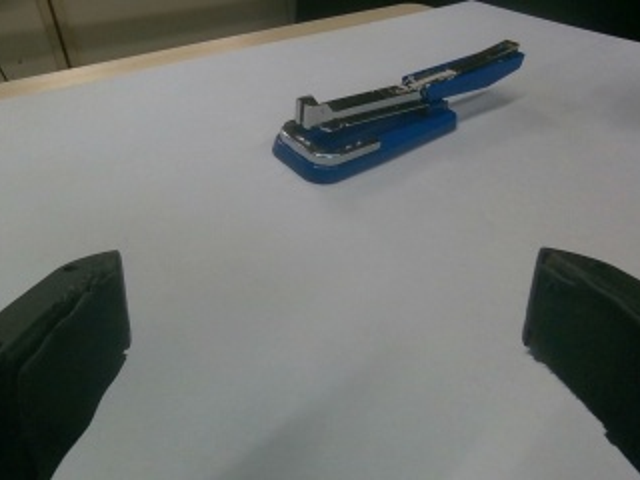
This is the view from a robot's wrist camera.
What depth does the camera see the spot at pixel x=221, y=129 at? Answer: About 30.4 cm from the camera.
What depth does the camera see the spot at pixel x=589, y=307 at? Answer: About 8.2 cm from the camera.
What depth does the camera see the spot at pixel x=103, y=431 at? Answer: About 14.2 cm from the camera.
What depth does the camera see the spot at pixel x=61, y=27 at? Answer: About 120.4 cm from the camera.
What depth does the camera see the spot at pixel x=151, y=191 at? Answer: About 24.4 cm from the camera.
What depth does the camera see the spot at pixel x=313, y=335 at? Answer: About 18.0 cm from the camera.
